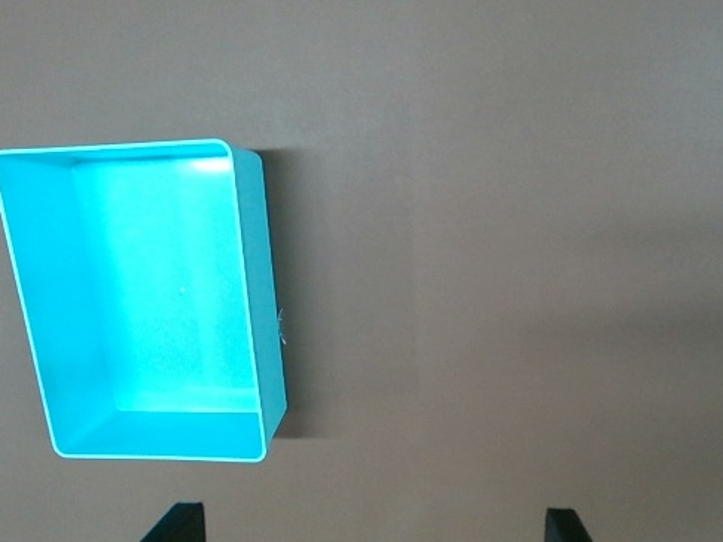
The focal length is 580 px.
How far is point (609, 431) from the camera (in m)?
0.65
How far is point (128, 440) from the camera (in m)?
0.64
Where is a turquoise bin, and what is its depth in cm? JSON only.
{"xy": [137, 241], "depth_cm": 65.3}
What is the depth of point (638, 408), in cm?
64.3
